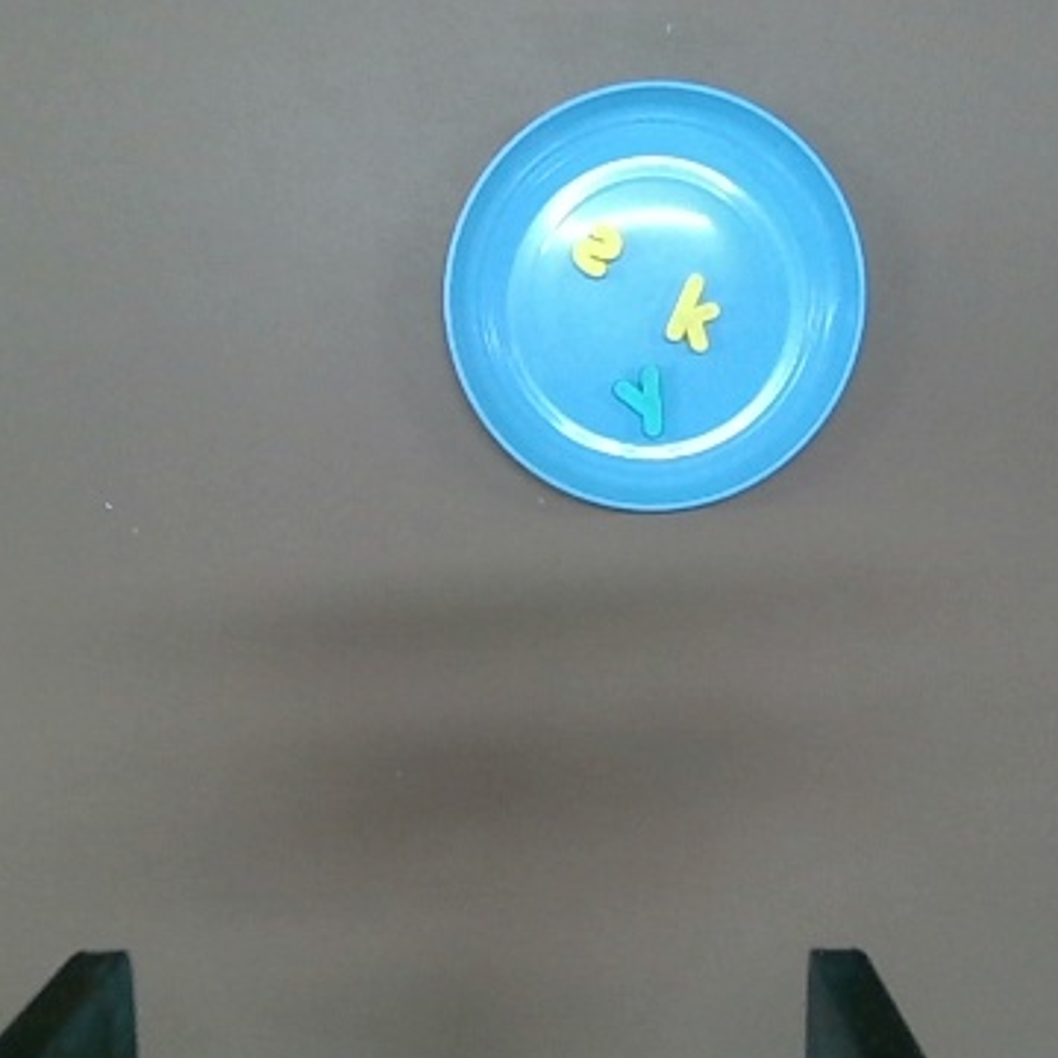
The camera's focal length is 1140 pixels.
how wide would u say the blue plate at pixel (512, 389) is
I need it in cm. Round it. Tell me briefly.
Answer:
Probably around 20 cm.
Guess how far the blue plate at pixel (512, 389) is from the lens. I need it in cm. Round it. Answer in a sentence.
Answer:
It's 55 cm away.
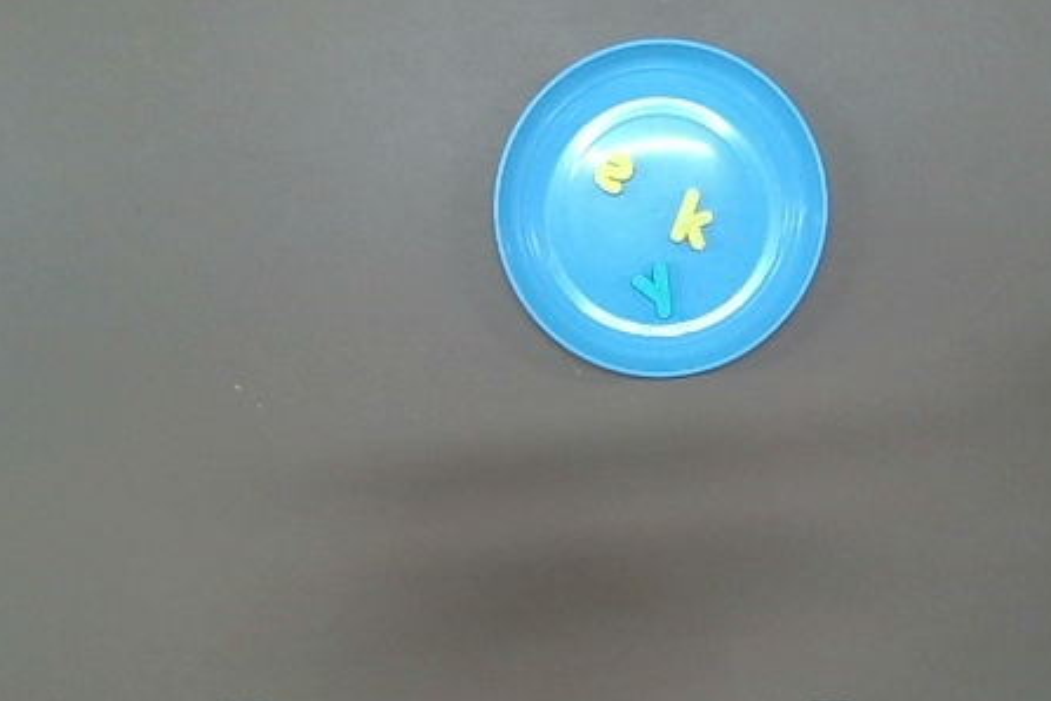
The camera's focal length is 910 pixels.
Guess how far the blue plate at pixel (661, 208) is from the lens. I need it in cm. Round it. Answer in a sentence.
Answer:
It's 56 cm away.
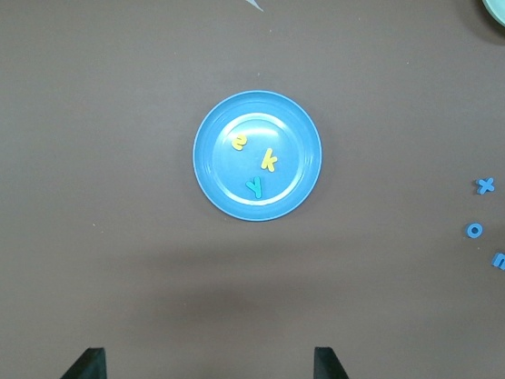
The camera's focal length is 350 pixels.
Guess how far the blue plate at pixel (295, 126) is from the lens. I need it in cm. Round it. Answer in a sentence.
Answer:
It's 54 cm away.
